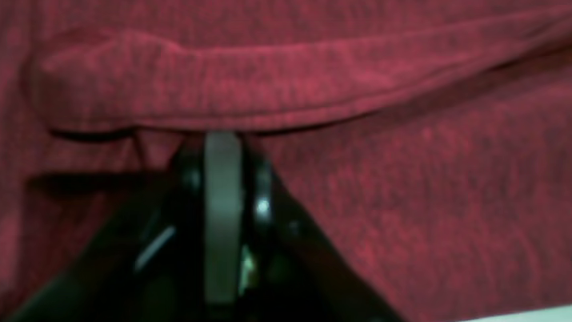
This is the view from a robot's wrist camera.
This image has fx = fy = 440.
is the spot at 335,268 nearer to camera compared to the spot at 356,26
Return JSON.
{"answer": true}

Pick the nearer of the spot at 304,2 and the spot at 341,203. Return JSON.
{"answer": "spot at 341,203"}

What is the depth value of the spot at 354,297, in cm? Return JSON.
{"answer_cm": 7.0}

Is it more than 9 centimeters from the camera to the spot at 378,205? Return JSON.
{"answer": true}

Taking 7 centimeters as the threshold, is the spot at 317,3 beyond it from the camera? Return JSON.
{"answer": true}

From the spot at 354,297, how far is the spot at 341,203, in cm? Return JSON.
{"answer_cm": 6.2}

